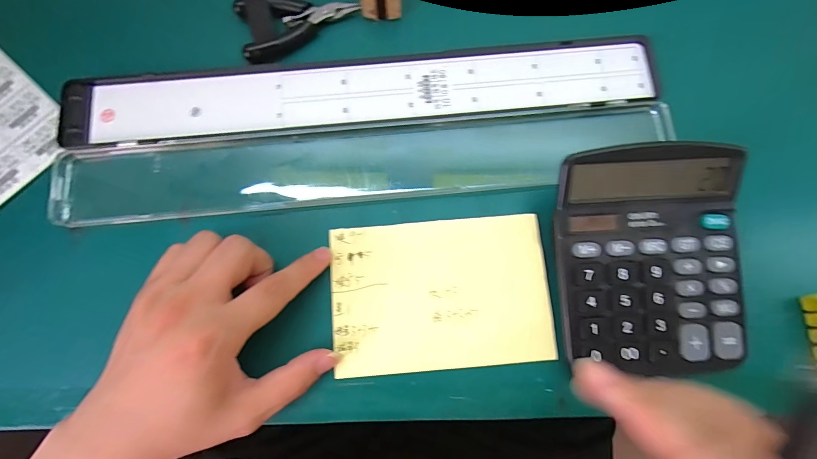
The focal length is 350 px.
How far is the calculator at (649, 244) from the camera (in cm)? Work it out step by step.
Opposite edges: (649, 143), (649, 375)
True span ≈ 15.0 cm
Span in the image = 375 - 143 = 232 px
Distance = focal length * true span / span in the image = 350 * 15.0 / 232 = 22.6 cm
